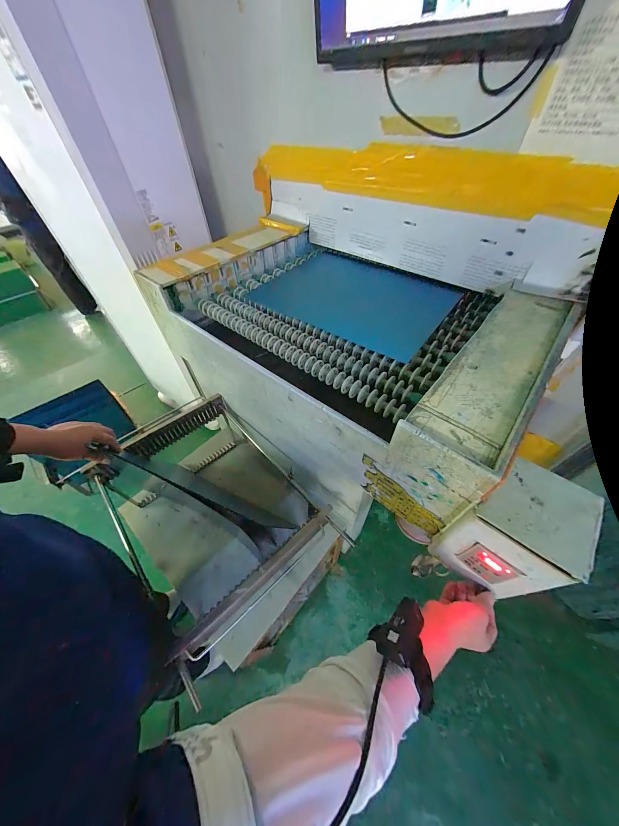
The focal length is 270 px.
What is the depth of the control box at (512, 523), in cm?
43.4
